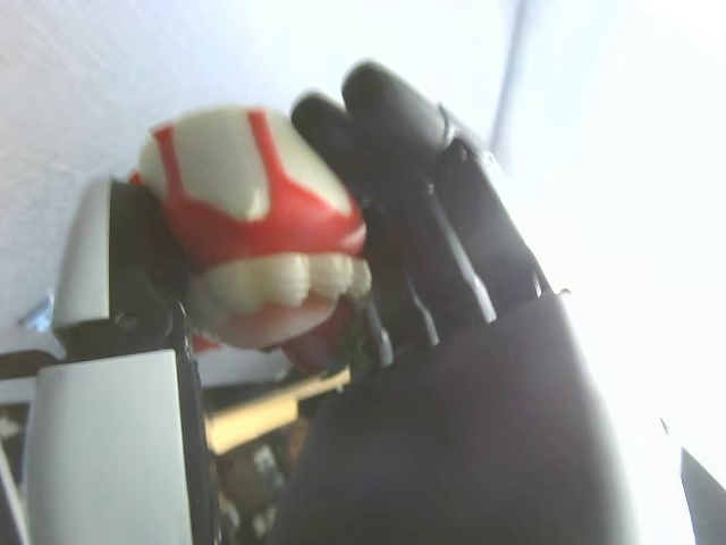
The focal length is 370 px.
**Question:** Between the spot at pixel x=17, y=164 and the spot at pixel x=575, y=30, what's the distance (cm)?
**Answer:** Around 37.7 centimeters, point to point.

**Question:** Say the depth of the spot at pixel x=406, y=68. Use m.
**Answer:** Depth: 0.283 meters.

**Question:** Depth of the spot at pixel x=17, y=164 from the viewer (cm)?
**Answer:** Depth: 18.6 centimeters.

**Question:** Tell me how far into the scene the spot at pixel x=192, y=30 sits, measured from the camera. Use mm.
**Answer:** 180 millimeters.

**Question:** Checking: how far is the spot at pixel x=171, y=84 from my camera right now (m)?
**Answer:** Approximately 0.196 meters.

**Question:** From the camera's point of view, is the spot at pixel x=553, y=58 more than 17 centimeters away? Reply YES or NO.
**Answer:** YES

